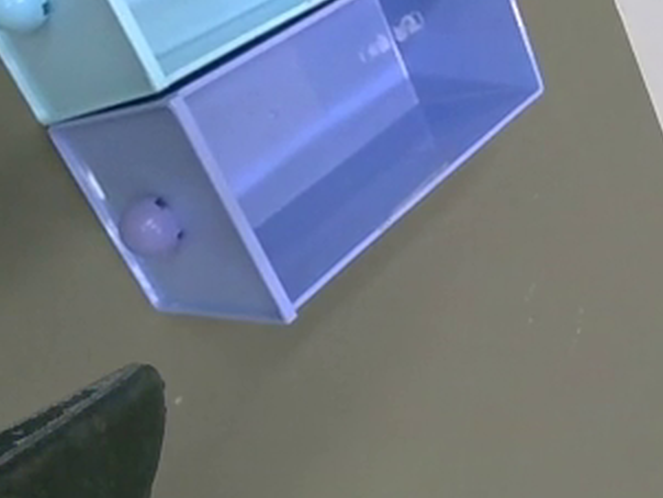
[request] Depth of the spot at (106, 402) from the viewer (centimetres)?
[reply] 12.8 centimetres
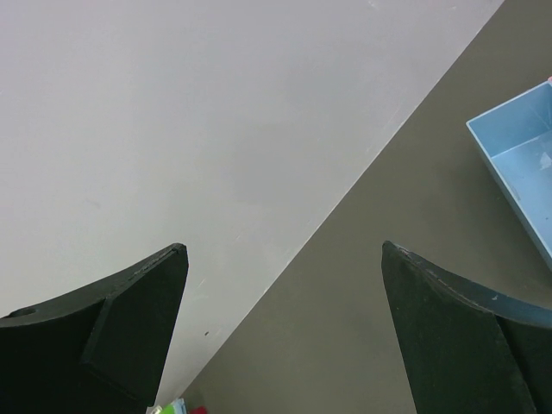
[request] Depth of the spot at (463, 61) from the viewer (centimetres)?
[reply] 46.8 centimetres
